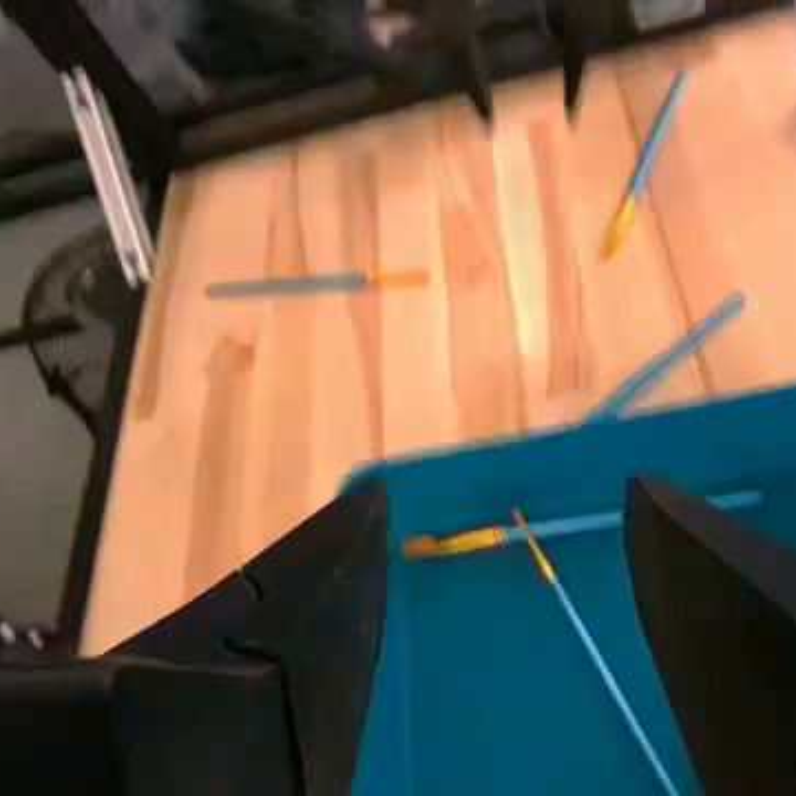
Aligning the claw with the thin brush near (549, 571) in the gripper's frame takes 3.7 centimetres to the right and 15.5 centimetres down.
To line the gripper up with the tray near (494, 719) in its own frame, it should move 0.9 centimetres to the right and 20.8 centimetres down.
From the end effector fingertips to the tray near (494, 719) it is 26.7 centimetres.
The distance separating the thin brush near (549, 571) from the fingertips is 26.4 centimetres.
